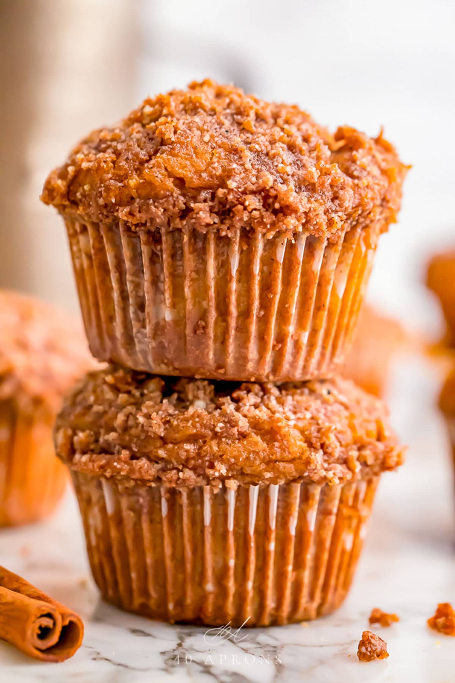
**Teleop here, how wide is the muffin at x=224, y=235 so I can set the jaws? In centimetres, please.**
6.9 centimetres

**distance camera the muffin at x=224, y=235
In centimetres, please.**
24.4 centimetres

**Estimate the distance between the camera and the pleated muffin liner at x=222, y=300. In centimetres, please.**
25.0 centimetres

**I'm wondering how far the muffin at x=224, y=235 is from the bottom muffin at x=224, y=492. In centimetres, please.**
5.6 centimetres

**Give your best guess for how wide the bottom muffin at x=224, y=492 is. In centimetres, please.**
6.7 centimetres

